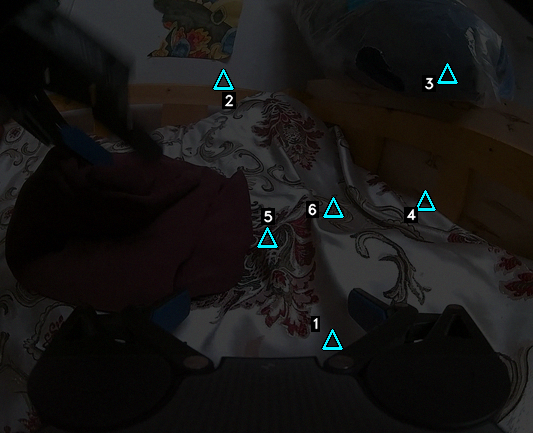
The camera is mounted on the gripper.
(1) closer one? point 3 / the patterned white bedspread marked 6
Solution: point 3
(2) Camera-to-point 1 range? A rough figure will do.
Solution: approx. 160 mm
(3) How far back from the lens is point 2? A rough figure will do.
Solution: approx. 609 mm
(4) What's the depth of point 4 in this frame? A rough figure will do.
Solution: approx. 346 mm
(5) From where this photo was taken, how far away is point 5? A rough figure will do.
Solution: approx. 247 mm
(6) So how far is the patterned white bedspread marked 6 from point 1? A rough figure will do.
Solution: approx. 205 mm
